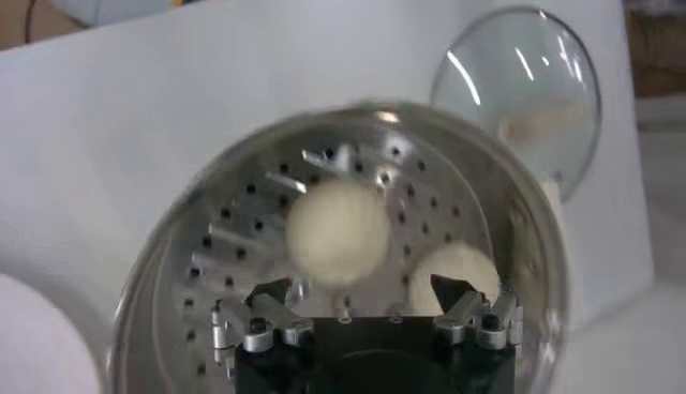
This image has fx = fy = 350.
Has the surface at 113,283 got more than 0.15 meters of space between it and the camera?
yep
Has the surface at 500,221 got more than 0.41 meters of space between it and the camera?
nope
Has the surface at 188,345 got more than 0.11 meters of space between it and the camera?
yep
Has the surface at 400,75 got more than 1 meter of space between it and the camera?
nope
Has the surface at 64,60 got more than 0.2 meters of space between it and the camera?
yep
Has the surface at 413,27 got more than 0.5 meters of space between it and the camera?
nope
